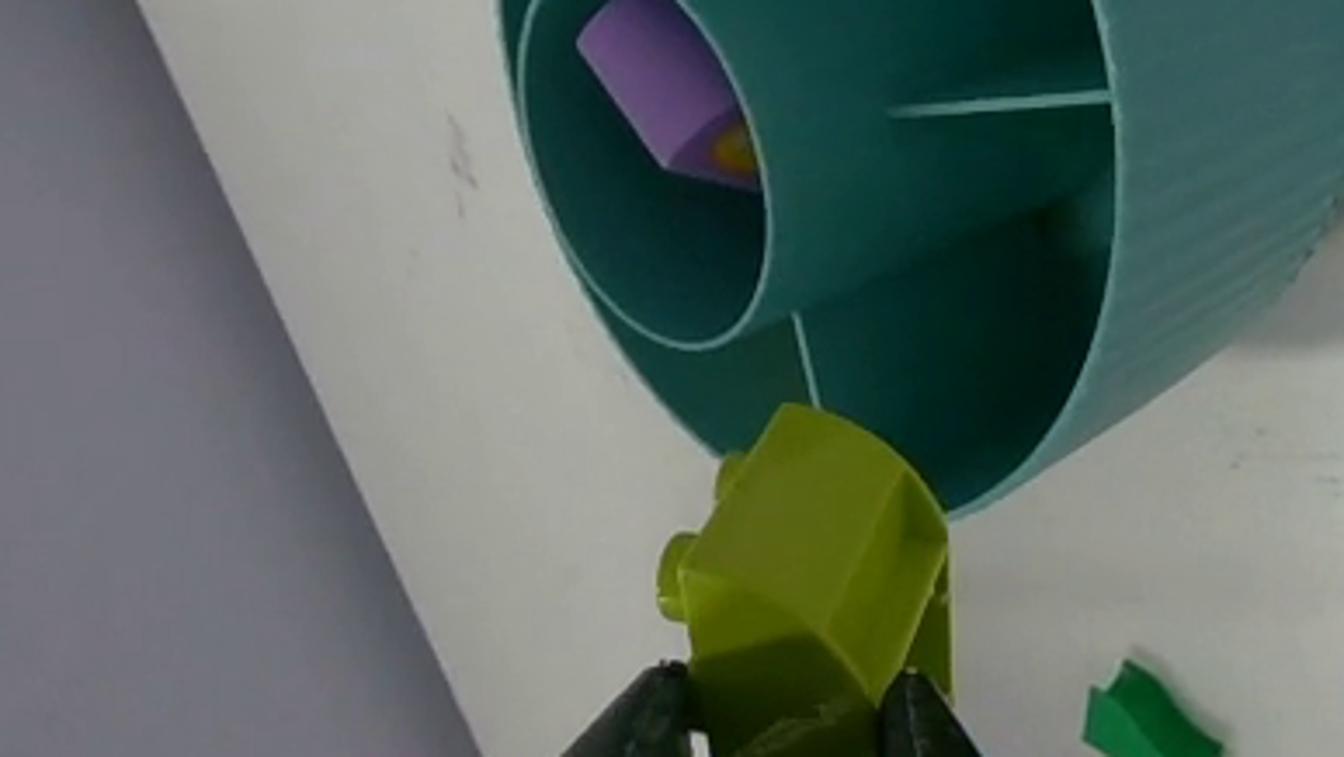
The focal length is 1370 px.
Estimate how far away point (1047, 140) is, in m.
0.23
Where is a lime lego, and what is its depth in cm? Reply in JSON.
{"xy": [810, 619], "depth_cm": 13.2}
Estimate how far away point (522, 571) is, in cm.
60.5
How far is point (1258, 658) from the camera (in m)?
0.32
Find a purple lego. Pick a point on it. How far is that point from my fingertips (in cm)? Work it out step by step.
Where the fingertips would meet: pixel (787, 702), depth ≈ 14.9 cm
Purple lego: pixel (654, 74), depth ≈ 19.5 cm
Ahead = object depth − fingertip depth = 19.5 − 14.9 = 4.6 cm
Right of the fingertips ≈ -2.1 cm
Down from the fingertips ≈ -8.4 cm
Distance = √(ahead² + right² + down²) = √(4.6² + (-2.1)² + (-8.4)²) = 9.8 cm
